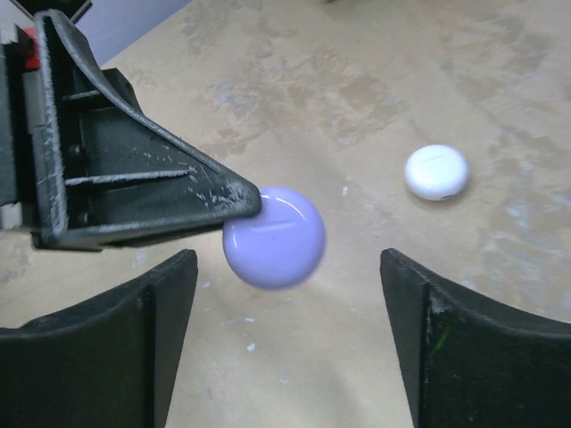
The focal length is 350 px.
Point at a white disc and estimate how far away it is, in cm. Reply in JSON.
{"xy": [437, 171], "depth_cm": 28.1}
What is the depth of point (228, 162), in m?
0.37
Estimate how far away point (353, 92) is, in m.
0.37
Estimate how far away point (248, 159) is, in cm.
36.6
